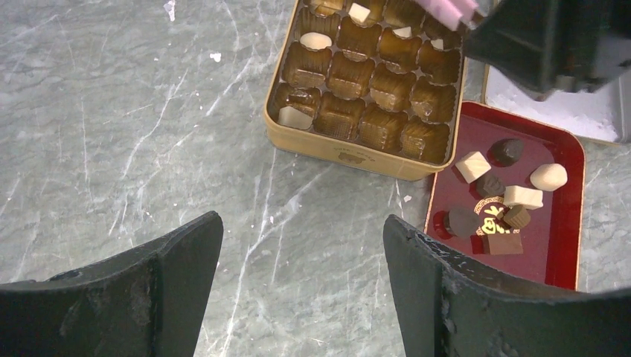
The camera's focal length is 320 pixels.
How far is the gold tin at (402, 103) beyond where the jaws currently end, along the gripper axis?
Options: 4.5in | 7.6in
7.6in
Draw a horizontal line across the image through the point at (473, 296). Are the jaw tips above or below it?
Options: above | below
above
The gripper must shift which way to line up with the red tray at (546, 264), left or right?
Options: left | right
right
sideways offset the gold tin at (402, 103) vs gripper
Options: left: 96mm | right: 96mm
right: 96mm
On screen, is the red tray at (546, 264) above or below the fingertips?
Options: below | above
below
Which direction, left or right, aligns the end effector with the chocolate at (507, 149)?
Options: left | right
right
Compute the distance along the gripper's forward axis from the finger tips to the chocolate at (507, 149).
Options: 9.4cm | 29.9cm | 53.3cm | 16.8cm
16.8cm
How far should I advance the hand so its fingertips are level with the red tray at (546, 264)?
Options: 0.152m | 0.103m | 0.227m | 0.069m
0.069m
